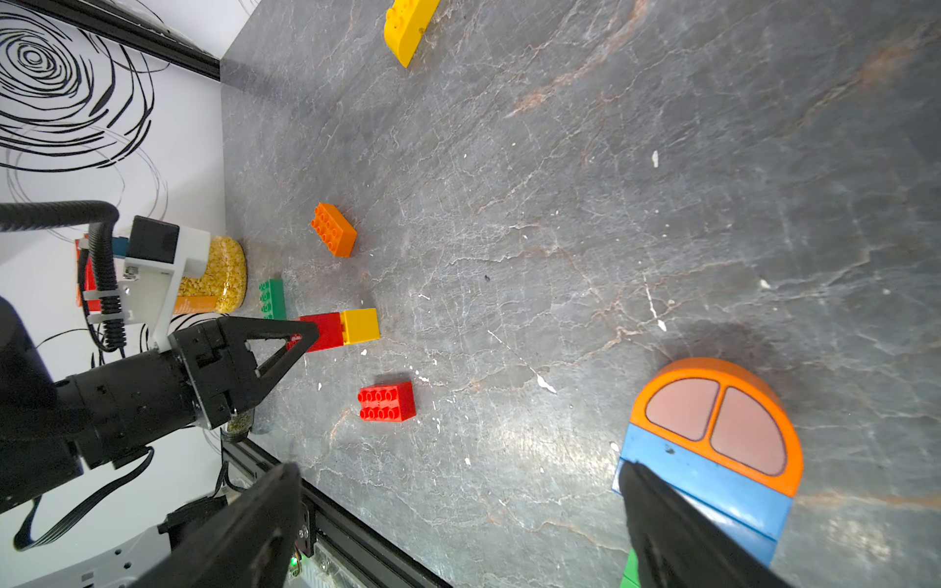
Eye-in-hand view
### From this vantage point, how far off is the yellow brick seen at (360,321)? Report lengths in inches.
13.4

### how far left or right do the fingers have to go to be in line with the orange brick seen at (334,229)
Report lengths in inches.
left 5.7

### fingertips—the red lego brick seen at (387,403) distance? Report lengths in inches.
9.6

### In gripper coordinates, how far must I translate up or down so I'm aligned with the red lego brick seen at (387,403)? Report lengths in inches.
down 5.7

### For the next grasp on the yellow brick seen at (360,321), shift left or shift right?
left

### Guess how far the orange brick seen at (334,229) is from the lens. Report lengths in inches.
14.5

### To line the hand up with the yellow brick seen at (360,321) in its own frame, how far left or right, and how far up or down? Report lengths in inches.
left 4.2, down 3.5

